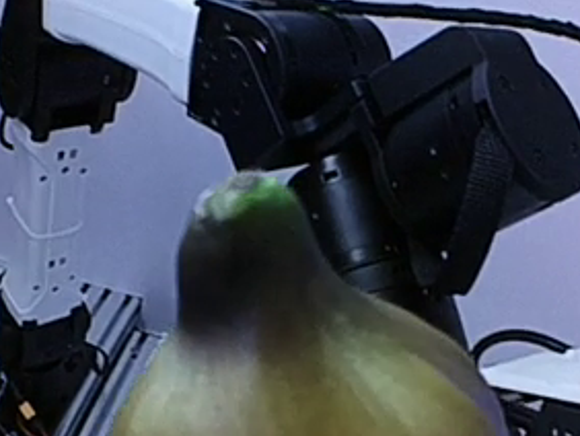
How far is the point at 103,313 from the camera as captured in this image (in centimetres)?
85.0

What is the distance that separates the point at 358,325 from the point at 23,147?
46.7 centimetres

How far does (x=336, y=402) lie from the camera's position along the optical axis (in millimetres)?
63

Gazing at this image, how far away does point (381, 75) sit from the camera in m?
0.255

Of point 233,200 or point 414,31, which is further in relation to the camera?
point 414,31

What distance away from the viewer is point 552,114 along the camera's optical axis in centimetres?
24.0

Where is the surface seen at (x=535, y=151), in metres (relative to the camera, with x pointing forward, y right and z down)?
(0.222, 0.081, -0.023)

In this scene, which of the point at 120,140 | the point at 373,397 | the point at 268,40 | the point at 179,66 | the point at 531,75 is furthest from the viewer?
the point at 120,140

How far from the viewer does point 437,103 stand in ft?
0.765

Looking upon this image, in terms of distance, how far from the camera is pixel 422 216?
24.1cm

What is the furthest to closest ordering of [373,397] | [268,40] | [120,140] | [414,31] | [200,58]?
[120,140] > [414,31] > [200,58] > [268,40] > [373,397]

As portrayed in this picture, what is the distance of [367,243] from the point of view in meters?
0.266

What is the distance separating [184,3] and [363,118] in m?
0.121

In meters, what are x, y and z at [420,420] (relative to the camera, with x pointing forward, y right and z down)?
(0.063, 0.012, 0.019)

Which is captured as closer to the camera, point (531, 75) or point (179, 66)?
point (531, 75)

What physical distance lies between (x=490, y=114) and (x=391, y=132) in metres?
0.045

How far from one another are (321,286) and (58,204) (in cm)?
49.4

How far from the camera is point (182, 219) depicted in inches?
33.06

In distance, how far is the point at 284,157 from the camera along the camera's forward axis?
279mm

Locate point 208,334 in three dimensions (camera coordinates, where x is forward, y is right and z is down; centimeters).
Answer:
(6.7, -0.8, 1.1)

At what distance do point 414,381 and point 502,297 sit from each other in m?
0.777

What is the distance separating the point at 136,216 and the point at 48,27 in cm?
44.5
